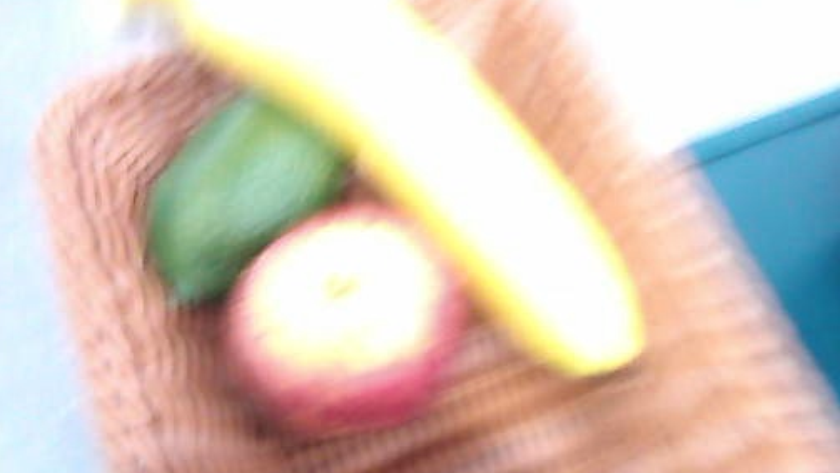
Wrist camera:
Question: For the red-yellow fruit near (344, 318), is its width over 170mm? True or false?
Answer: false

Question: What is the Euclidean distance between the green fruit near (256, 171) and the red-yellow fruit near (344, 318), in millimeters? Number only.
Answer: 73

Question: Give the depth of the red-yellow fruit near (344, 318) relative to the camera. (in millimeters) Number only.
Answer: 226

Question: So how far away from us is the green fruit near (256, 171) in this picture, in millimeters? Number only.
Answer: 260

